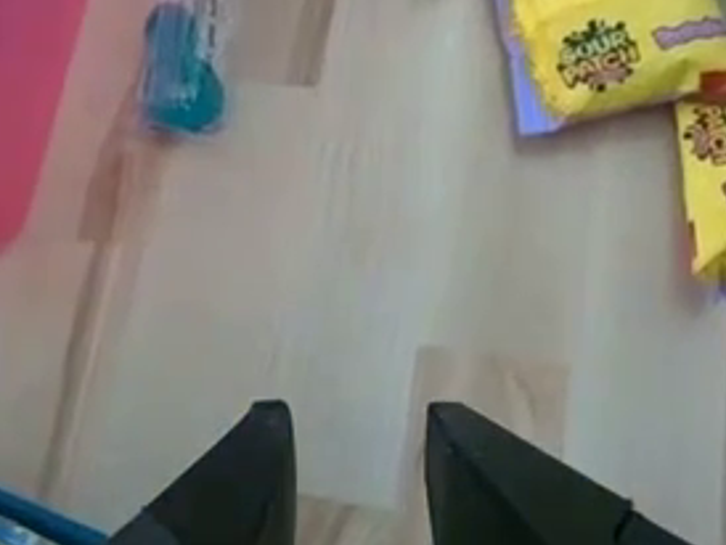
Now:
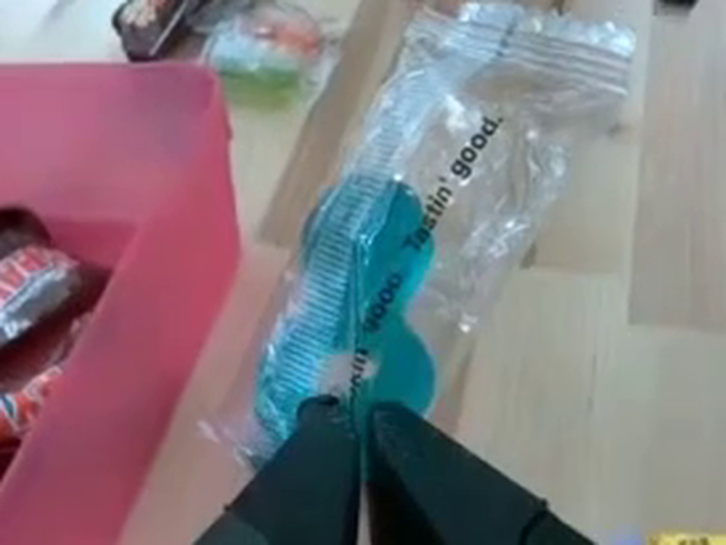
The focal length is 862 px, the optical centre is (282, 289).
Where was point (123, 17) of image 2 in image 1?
out of view
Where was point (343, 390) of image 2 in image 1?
moved
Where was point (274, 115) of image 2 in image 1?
out of view
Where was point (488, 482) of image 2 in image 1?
on the gripper
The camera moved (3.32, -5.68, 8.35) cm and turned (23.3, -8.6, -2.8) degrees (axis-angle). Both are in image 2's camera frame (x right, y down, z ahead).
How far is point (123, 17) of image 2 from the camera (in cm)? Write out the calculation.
Same point in image 1: out of view, so can't triangulate
Estimated depth: about 40.5 cm
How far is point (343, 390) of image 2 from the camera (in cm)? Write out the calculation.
Same point in image 1: it moved, so can't triangulate
Estimated depth: about 11.2 cm
